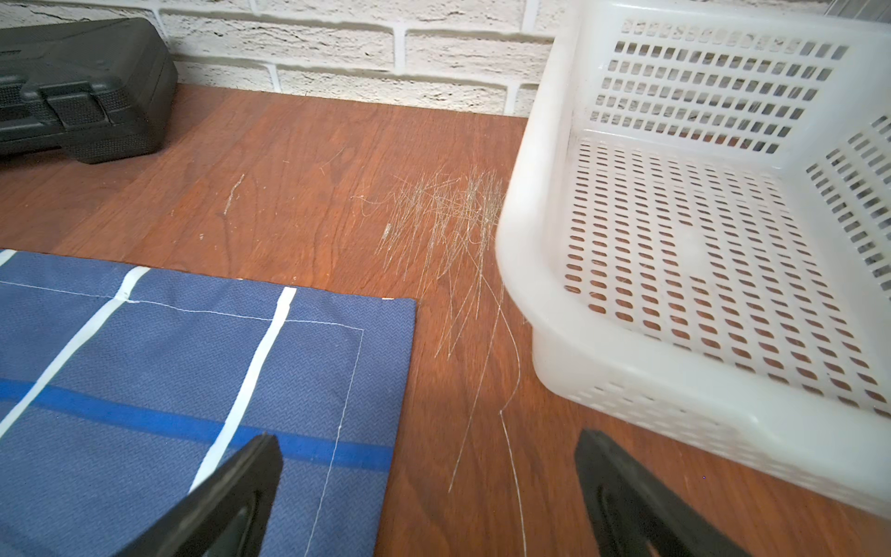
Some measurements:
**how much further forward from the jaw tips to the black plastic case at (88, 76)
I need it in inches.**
Approximately 9.1 in

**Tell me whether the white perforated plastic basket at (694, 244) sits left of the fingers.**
No

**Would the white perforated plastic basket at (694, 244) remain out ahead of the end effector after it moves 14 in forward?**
No

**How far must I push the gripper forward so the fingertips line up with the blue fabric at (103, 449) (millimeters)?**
Approximately 35 mm

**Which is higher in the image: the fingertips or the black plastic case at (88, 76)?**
The black plastic case at (88, 76)

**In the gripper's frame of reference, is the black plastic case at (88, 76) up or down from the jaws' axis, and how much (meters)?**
Up 0.111 m

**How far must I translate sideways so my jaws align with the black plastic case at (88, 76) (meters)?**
Left 0.285 m

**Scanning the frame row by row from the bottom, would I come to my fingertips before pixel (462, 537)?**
No

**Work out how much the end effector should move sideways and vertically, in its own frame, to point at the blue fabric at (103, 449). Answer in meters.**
Left 0.160 m and down 0.049 m

